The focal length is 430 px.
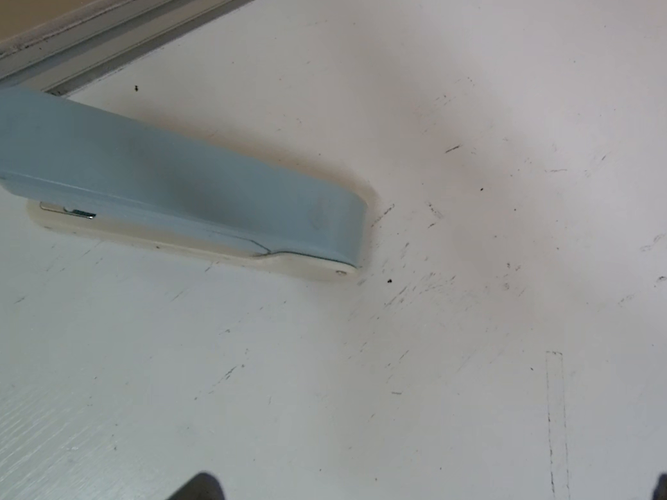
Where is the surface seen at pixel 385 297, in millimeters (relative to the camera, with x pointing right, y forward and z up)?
(32, 253, -26)

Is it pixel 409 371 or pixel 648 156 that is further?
pixel 648 156

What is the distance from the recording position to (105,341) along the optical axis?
0.777 feet

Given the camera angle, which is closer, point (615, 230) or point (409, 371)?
point (409, 371)

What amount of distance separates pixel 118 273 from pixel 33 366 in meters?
0.049

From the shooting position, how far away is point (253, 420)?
232 mm

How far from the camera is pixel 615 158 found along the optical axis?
0.297 metres

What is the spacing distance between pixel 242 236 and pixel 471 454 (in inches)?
6.57

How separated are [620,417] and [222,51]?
332 millimetres

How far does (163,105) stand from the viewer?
0.269 m

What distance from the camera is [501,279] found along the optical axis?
263 millimetres

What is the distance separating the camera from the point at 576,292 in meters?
0.266

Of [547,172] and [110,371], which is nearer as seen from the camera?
[110,371]

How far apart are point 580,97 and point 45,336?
14.28 inches

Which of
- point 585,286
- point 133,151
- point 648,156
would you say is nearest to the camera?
point 133,151

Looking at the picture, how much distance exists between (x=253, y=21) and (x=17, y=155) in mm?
156

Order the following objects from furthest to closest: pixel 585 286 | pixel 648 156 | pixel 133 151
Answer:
1. pixel 648 156
2. pixel 585 286
3. pixel 133 151

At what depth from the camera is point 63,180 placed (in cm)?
19.1

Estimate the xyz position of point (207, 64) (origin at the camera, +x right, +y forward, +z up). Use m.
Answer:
(-0.069, 0.279, 0.101)

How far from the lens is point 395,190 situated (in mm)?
271

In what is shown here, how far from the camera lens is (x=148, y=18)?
32.7cm

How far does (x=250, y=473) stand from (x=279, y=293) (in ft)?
0.277

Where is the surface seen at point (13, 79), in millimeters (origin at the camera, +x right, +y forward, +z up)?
(-183, 314, 95)
